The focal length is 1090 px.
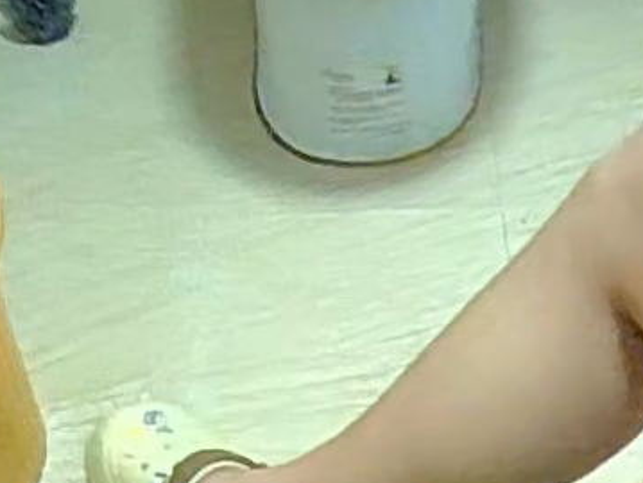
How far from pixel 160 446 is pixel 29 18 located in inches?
27.37

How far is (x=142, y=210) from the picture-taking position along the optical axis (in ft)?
3.592

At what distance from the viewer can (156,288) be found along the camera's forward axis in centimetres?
102.9

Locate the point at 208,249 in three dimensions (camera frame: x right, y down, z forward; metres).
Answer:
(-0.110, 0.008, 1.057)

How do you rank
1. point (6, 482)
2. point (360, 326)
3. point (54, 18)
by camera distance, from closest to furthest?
point (6, 482)
point (360, 326)
point (54, 18)

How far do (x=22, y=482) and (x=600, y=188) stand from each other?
53.2 centimetres

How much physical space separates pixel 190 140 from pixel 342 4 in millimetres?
249

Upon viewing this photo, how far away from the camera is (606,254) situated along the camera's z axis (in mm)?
571

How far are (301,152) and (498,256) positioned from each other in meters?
0.234

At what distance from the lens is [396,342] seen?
0.981 metres

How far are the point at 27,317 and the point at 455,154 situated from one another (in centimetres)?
46.3

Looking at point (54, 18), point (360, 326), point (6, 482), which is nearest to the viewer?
point (6, 482)

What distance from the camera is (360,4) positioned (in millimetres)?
1011

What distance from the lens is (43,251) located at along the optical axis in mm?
1069

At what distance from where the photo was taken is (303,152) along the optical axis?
1146 mm

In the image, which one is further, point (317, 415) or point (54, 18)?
point (54, 18)

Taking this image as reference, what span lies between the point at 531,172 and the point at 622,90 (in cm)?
13.4

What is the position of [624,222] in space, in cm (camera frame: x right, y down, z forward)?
(15.0, -0.8, 56.2)

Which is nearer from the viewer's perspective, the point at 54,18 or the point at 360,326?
the point at 360,326

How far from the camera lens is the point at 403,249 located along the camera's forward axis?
1.065 m

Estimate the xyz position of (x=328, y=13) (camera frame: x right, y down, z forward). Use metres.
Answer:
(0.005, -0.207, 1.016)

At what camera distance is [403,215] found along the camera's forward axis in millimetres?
1090
